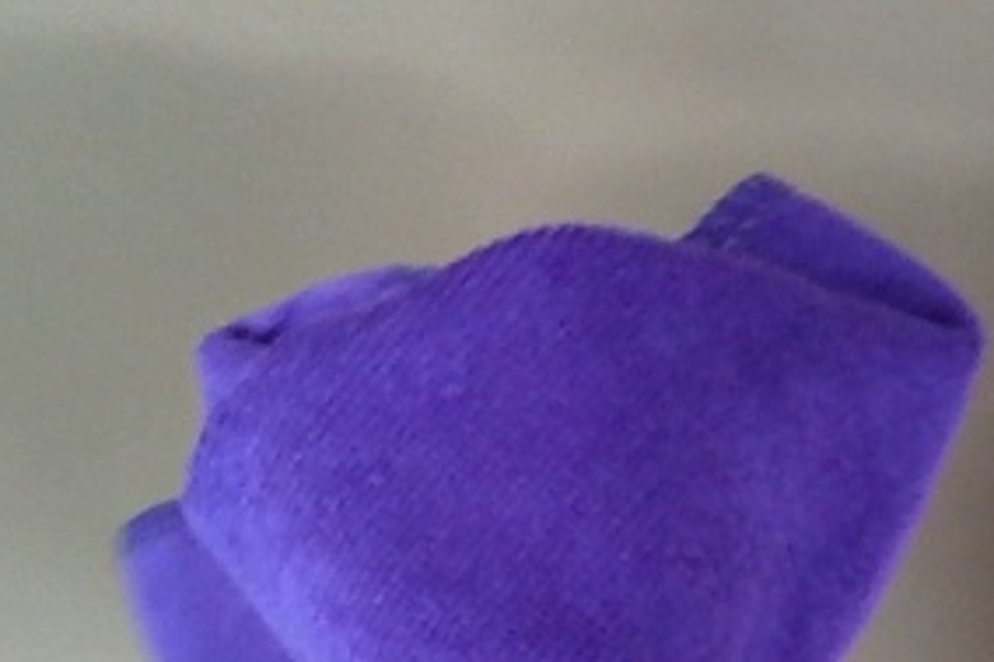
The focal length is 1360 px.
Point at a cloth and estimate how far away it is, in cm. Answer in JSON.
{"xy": [512, 572], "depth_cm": 15.3}
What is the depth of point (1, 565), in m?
0.36
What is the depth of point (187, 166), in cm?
30.7
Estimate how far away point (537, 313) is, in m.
0.16
